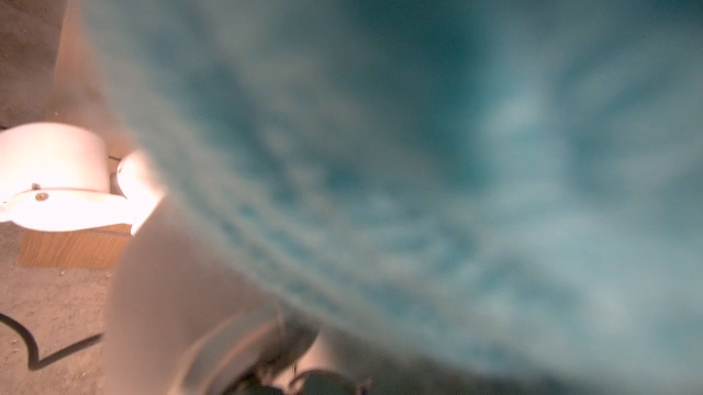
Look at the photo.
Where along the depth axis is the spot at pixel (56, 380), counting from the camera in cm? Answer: 61.4 cm
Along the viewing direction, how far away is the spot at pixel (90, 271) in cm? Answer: 74.4 cm
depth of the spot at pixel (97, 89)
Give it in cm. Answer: 33.8 cm
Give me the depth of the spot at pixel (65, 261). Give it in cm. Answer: 67.3 cm
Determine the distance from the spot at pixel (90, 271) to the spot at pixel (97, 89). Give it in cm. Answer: 68.2 cm
